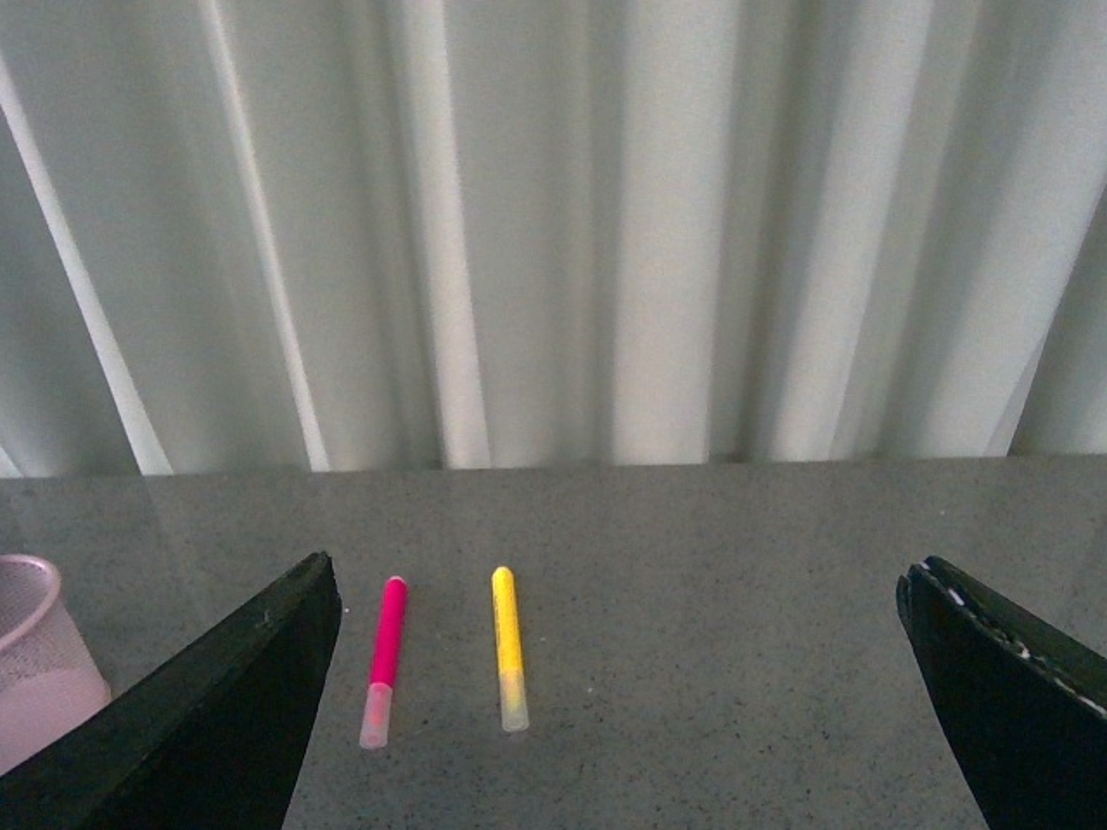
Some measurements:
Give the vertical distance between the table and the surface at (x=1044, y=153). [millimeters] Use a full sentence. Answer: Measured up from the table, the surface at (x=1044, y=153) is at 279 millimetres.
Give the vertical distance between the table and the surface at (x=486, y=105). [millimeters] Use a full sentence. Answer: The surface at (x=486, y=105) is 319 millimetres above the table.
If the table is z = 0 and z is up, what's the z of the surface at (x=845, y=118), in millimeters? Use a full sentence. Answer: The surface at (x=845, y=118) is 306 millimetres above the table.
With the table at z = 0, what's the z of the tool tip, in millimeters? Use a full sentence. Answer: The tool tip's height over the table is 290 millimetres.
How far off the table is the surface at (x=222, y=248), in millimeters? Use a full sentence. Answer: Measured up from the table, the surface at (x=222, y=248) is at 207 millimetres.
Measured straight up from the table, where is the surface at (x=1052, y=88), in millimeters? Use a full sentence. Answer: Measured up from the table, the surface at (x=1052, y=88) is at 323 millimetres.
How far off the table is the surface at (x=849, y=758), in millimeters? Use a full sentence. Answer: Measured up from the table, the surface at (x=849, y=758) is at 0 millimetres.
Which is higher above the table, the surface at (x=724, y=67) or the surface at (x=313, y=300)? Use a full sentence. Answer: The one that's higher is the surface at (x=724, y=67).
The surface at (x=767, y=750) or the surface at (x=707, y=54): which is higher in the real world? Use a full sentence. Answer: Of the surface at (x=767, y=750) and the surface at (x=707, y=54), the surface at (x=707, y=54) is higher.
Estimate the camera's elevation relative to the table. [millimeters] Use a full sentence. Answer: The lens's height over the table is 359 millimetres.
